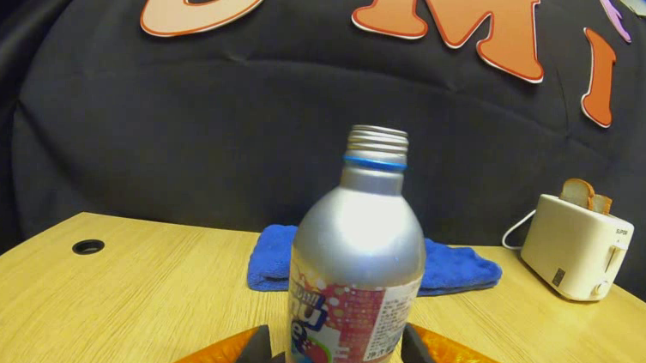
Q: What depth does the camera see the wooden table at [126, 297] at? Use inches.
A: 7.5 in
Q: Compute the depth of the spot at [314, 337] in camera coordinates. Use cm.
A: 9.6 cm
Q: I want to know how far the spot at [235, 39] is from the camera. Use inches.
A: 13.3 in
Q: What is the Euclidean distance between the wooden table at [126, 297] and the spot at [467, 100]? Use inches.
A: 21.0 in
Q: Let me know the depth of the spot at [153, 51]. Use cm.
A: 32.9 cm
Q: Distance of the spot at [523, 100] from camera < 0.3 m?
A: nope
